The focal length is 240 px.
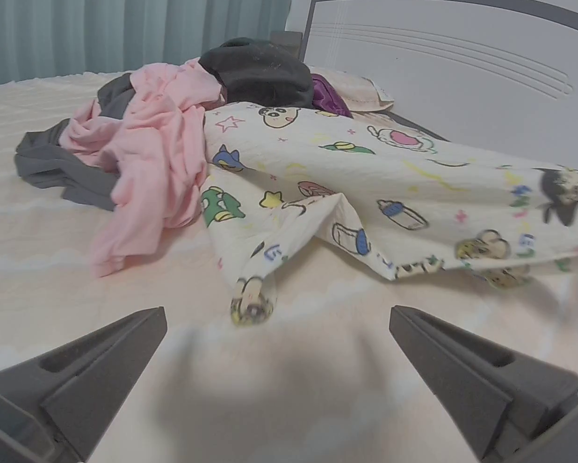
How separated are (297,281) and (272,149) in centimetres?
10.3

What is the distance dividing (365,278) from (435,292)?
69 millimetres

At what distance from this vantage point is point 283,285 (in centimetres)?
17.8

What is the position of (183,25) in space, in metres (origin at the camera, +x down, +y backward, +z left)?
(-1.032, -0.891, 0.538)

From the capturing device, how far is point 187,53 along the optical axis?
3.305 feet

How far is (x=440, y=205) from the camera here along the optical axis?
0.469ft

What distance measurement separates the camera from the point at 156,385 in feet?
0.35

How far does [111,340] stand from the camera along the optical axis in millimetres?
65

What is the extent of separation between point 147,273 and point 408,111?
2.615ft

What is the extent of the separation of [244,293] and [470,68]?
74.3 centimetres

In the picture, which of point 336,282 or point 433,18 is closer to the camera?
point 336,282

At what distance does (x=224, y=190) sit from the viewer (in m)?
0.20

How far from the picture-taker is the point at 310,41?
0.96 metres

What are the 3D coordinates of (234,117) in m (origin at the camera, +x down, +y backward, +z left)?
(-0.108, -0.212, 0.052)

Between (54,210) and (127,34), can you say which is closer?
(54,210)

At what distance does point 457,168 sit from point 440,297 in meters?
0.12

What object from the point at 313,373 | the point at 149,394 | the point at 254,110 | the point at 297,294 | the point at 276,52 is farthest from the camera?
the point at 276,52

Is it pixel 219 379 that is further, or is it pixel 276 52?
pixel 276 52

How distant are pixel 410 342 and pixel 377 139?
0.17m

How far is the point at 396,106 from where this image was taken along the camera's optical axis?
2.247 ft

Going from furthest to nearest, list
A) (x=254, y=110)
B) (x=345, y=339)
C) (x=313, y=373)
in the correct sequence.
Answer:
(x=254, y=110)
(x=345, y=339)
(x=313, y=373)

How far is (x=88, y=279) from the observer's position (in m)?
0.14

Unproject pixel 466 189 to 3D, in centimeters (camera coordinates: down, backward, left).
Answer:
(-2.2, -12.7, -10.8)
